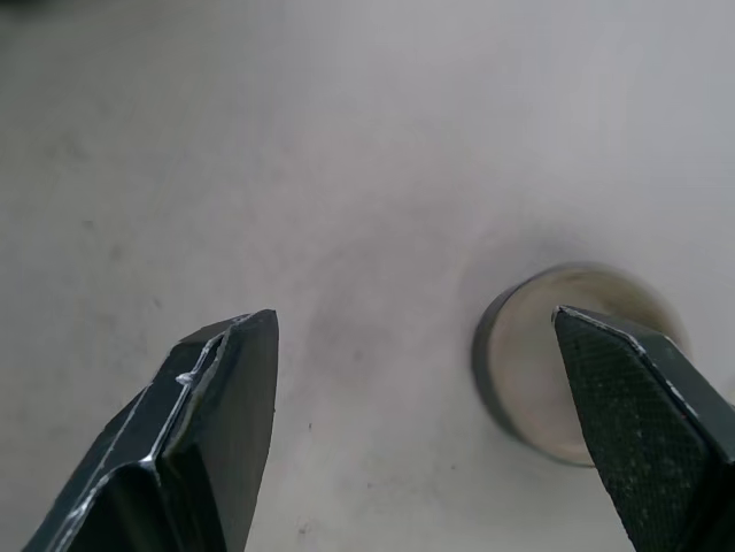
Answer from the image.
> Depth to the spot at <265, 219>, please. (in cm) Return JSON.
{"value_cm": 13.4}
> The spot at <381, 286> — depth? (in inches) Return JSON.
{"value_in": 5.2}
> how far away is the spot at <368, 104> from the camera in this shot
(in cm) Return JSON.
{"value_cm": 14.2}
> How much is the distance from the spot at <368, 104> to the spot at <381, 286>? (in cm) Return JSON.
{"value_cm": 5.8}
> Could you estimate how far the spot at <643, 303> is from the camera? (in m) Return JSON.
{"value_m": 0.129}
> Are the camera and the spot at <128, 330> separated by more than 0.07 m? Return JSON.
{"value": true}
